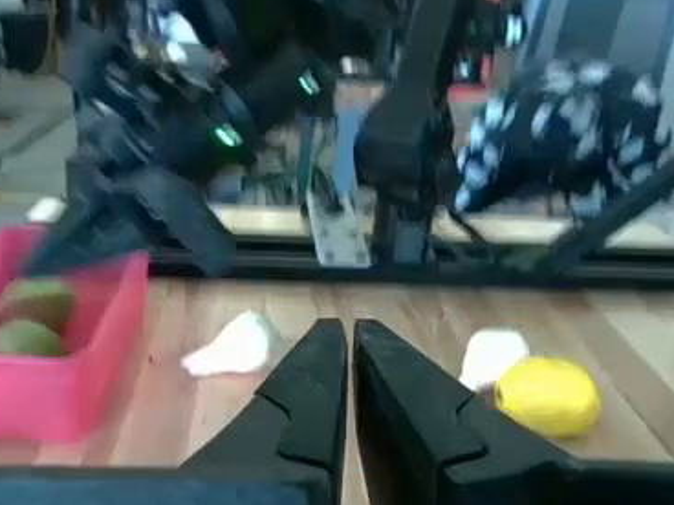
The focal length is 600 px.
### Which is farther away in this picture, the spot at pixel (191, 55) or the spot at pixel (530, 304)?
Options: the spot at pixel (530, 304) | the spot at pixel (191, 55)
the spot at pixel (530, 304)

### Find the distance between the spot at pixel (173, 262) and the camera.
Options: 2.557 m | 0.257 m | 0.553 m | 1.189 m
0.553 m

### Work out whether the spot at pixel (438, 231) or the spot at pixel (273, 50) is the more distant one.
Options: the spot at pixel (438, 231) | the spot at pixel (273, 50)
the spot at pixel (438, 231)

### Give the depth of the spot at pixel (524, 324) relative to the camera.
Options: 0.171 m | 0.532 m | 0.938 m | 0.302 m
0.532 m

